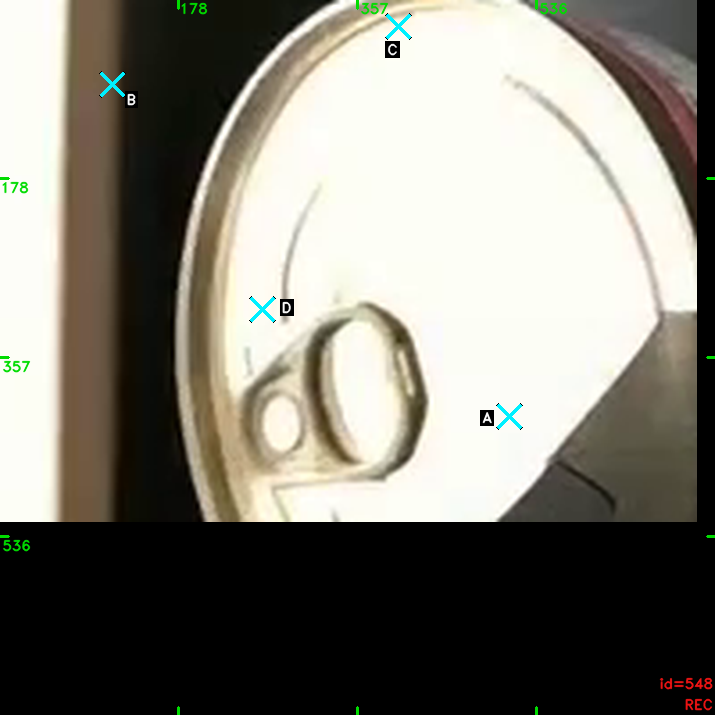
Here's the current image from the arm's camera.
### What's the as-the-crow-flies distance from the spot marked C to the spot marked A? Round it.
~2 inches

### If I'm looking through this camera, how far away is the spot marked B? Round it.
The depth is 10 inches.

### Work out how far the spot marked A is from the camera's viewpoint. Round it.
Close to 5 inches.

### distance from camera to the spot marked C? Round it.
The spot marked C sits about 5 inches away.

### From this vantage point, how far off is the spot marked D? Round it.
Its depth is about 6 inches.

